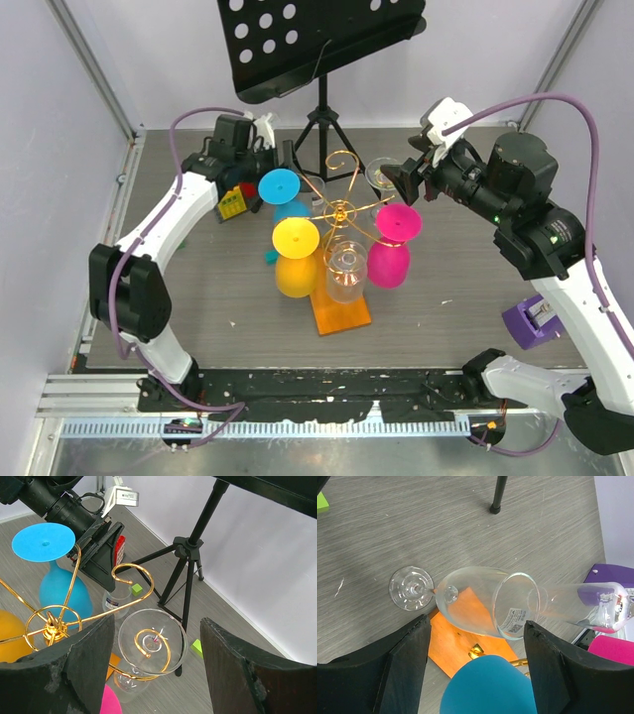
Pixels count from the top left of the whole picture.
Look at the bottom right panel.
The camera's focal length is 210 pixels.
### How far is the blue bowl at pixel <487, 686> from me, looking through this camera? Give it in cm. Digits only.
15.4

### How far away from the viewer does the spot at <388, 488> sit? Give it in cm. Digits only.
29.1

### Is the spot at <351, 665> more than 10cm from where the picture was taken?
No.

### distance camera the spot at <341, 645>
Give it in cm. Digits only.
27.7

